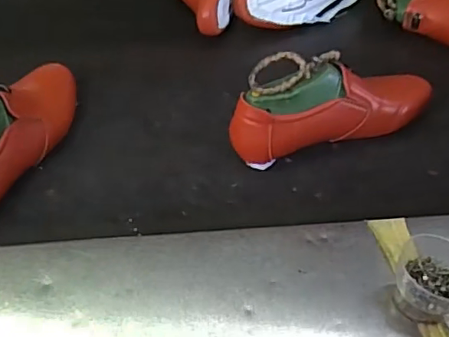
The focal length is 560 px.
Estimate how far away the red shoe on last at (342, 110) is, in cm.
64.8
